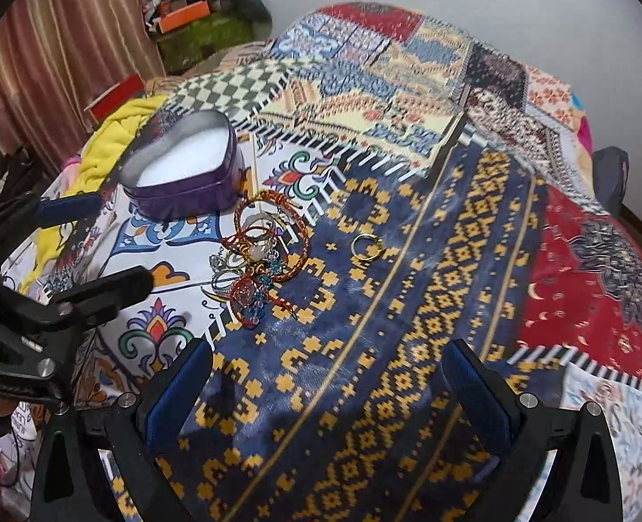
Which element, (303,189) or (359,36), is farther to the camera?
(359,36)

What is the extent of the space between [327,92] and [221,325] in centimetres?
21.7

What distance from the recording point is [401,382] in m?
0.13

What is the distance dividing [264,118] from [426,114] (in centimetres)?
14.8

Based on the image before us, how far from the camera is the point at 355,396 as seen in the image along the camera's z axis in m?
0.12

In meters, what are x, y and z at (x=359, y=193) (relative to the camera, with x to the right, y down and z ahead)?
(0.026, -0.046, 0.182)

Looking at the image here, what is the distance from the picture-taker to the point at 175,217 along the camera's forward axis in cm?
17.9

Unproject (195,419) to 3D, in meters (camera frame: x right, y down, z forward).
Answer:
(-0.064, 0.081, 0.112)

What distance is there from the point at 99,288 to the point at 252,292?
0.09 meters

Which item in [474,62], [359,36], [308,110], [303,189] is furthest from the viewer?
[359,36]

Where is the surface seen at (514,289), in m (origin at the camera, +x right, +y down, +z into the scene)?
(0.125, 0.018, 0.143)

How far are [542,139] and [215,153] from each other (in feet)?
1.73

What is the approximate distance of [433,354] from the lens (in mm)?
134

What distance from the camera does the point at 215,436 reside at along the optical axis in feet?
0.35

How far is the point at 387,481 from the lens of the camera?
0.315 ft

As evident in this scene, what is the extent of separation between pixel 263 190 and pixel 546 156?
0.45 meters

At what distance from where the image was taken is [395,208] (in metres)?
0.17

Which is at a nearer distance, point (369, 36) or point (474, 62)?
point (474, 62)

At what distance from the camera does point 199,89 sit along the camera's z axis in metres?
0.25

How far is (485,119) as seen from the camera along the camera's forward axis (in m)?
0.36

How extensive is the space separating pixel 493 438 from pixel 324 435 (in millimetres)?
75

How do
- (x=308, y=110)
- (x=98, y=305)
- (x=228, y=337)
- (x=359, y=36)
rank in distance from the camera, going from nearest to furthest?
(x=98, y=305) → (x=228, y=337) → (x=308, y=110) → (x=359, y=36)
